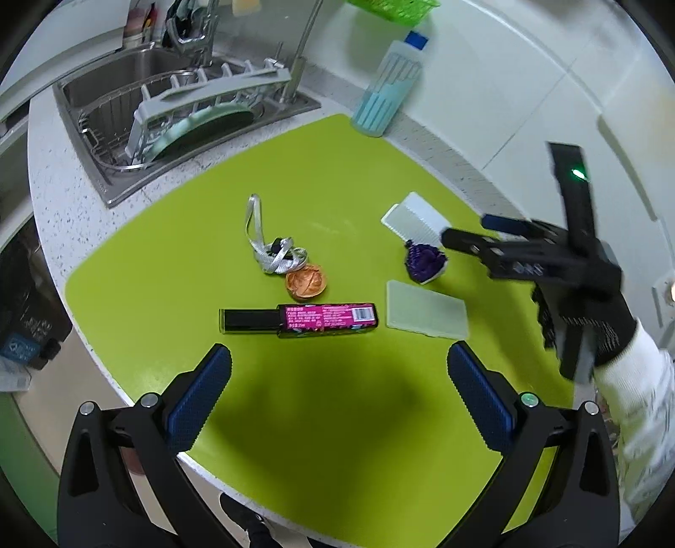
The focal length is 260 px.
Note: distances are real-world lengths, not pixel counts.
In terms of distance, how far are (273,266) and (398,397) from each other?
157 millimetres

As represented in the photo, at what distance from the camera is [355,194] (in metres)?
0.312

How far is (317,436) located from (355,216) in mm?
229

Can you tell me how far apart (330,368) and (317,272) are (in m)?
0.082

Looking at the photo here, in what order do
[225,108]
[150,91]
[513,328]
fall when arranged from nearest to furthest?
[225,108] < [513,328] < [150,91]

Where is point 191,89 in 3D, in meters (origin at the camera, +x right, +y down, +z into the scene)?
(-0.145, -0.183, 0.181)

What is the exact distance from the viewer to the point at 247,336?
18.8 centimetres

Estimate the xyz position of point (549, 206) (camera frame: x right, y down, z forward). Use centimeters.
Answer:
(39.3, -12.2, 34.8)

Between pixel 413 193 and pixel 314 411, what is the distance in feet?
0.857

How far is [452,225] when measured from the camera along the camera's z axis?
0.366 m

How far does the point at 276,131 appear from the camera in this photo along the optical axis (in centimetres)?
33.0

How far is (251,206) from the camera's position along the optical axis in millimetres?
244

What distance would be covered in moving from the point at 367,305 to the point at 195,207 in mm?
189

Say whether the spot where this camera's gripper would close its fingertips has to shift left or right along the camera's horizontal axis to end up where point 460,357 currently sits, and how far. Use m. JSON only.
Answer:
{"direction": "right", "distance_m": 0.051}

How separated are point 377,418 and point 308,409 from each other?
60mm

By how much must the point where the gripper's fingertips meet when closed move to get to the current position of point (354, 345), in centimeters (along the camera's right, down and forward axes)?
(1.5, 2.7, 8.6)

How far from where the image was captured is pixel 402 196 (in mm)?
350

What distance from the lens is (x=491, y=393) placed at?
0.227ft

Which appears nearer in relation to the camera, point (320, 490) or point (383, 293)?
point (320, 490)

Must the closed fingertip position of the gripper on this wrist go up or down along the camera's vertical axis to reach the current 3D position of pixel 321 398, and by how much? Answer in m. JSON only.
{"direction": "down", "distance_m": 0.063}

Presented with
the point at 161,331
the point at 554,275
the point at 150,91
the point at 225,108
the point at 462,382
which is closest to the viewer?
the point at 462,382

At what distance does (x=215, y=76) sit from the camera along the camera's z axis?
1.272 feet

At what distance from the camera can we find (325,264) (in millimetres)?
246

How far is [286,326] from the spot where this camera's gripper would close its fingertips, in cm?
6.4

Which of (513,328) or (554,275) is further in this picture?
(513,328)

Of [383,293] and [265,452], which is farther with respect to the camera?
[383,293]

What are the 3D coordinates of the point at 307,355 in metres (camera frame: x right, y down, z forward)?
(-0.023, 0.065, 0.198)
